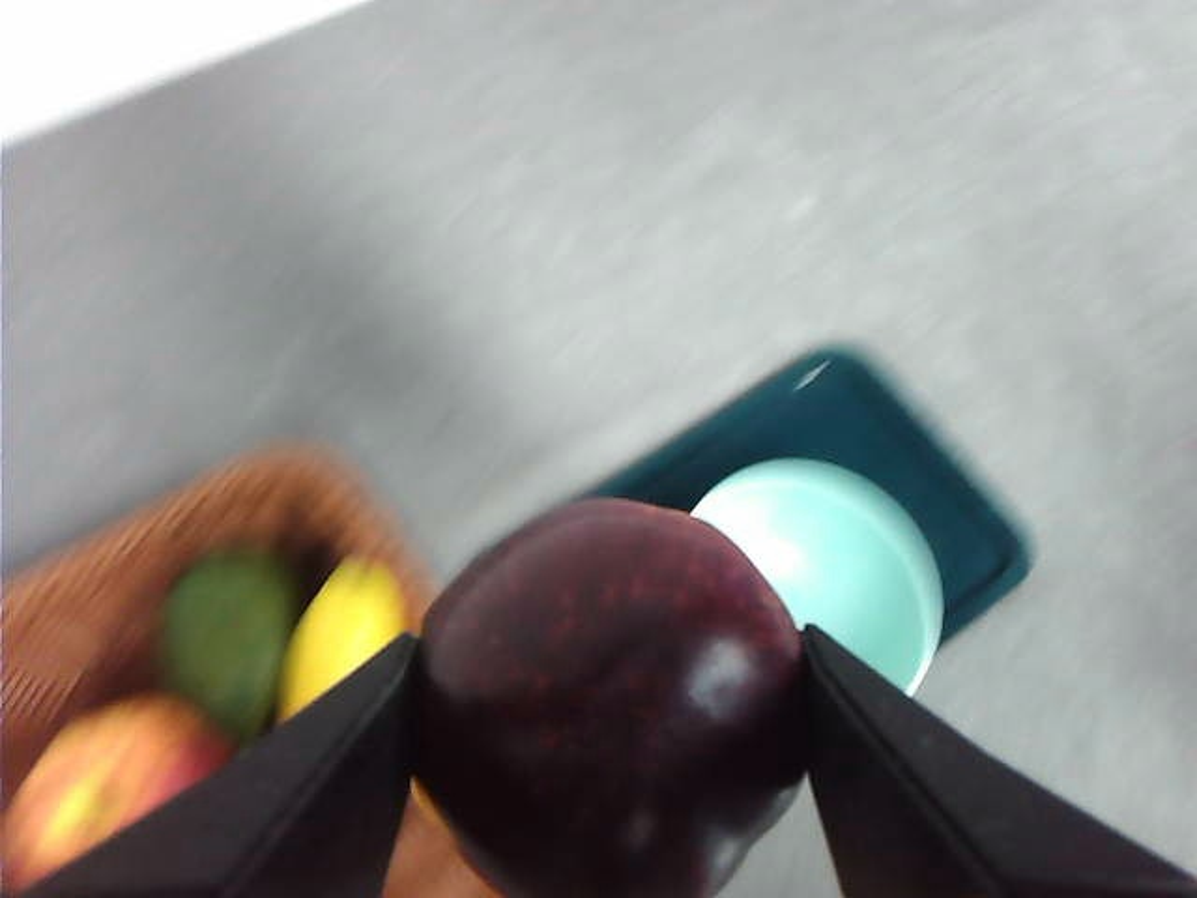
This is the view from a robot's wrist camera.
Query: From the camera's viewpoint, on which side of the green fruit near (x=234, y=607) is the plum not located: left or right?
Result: Left
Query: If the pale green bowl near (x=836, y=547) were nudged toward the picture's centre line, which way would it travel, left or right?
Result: Left
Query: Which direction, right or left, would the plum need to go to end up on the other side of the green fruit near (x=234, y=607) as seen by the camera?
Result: Left
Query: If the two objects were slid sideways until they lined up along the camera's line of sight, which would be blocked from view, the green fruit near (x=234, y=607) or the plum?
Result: The green fruit
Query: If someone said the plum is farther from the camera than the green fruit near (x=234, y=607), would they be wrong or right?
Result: Wrong
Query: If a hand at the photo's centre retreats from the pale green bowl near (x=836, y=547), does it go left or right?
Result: Left
